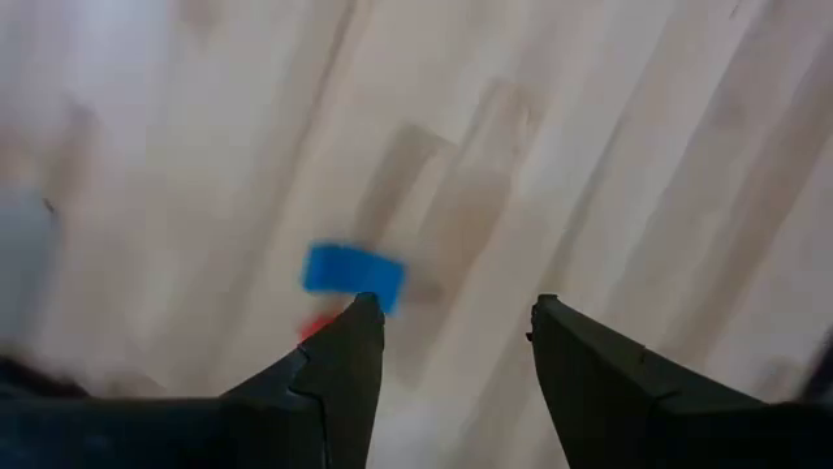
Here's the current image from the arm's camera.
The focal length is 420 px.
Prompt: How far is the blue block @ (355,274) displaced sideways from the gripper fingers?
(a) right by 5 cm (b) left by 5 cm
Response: (b)

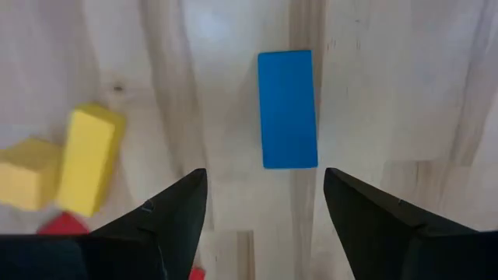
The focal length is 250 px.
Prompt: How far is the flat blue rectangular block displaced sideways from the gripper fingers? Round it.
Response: right by 1 cm

